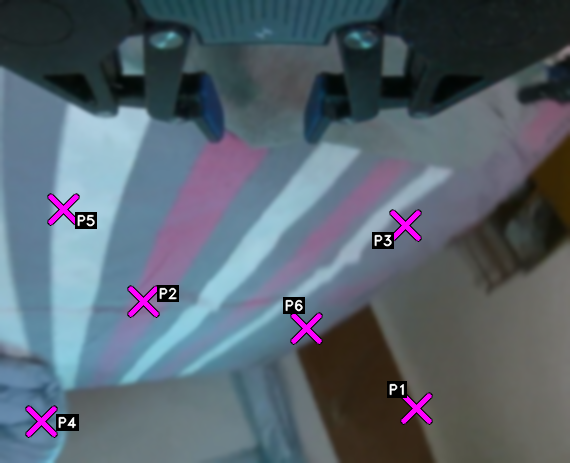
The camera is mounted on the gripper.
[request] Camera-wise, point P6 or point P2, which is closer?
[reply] point P2
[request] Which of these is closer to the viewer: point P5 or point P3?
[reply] point P5
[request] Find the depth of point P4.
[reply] 389 mm
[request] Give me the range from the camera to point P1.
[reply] 2035 mm
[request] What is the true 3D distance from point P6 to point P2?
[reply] 520 mm
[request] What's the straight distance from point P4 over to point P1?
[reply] 2366 mm
